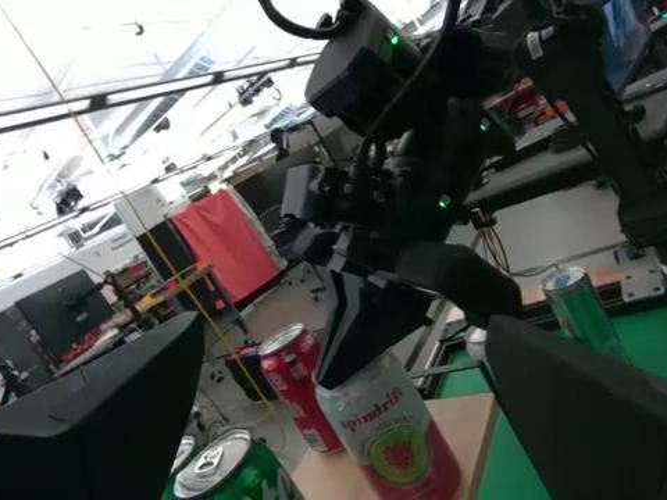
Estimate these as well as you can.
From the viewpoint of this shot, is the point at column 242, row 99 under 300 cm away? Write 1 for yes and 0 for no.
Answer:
0
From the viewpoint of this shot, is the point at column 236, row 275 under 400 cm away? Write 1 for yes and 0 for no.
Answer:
0
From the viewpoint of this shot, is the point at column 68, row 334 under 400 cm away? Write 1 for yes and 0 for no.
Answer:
1
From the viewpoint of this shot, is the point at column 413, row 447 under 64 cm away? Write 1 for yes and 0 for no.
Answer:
1
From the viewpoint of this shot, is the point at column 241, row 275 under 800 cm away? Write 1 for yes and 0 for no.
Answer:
1
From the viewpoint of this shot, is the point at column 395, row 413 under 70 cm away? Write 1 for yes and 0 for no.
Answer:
1
